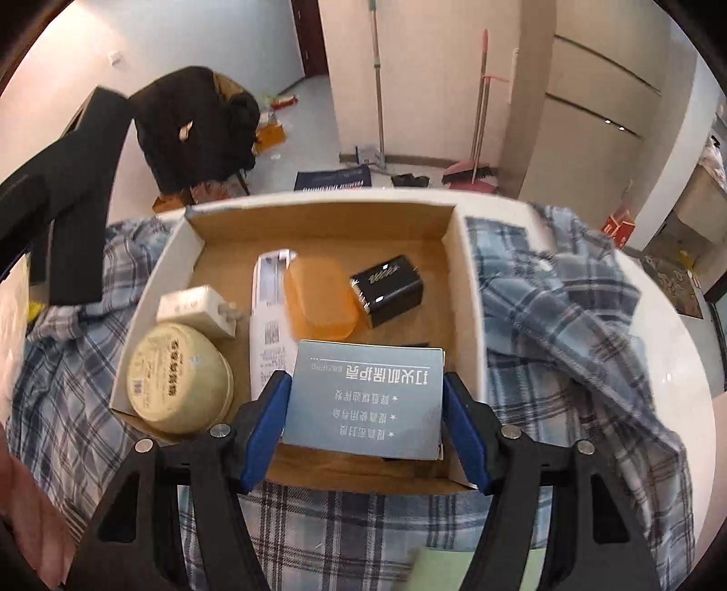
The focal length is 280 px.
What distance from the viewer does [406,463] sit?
14.4cm

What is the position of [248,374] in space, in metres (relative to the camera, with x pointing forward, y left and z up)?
(0.179, 0.079, -0.049)

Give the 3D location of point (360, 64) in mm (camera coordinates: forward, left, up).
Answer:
(1002, 11, 1181)

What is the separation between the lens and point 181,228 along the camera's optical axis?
0.21 meters

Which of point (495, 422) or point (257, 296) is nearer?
point (495, 422)

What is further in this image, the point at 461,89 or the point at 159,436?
the point at 461,89

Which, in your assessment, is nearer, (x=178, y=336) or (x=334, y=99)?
(x=178, y=336)

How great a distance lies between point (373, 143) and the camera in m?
1.43

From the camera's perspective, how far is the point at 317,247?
0.737 ft

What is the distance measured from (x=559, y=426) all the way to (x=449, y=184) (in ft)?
4.69

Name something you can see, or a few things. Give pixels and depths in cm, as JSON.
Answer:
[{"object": "round tin", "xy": [176, 382], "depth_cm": 13.0}, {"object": "grey printed carton", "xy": [368, 396], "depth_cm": 10.5}, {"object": "open cardboard box", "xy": [317, 218], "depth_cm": 21.2}, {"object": "rumpled plaid shirt", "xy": [568, 318], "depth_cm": 15.3}]

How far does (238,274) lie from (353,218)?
0.11 m

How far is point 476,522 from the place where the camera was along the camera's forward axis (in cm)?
11.9

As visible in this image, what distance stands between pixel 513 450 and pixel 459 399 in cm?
3.2

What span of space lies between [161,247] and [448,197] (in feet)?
1.04

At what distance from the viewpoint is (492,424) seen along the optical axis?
0.08 metres

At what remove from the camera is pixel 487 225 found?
9.15 inches

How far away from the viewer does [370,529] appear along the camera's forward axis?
0.12 metres
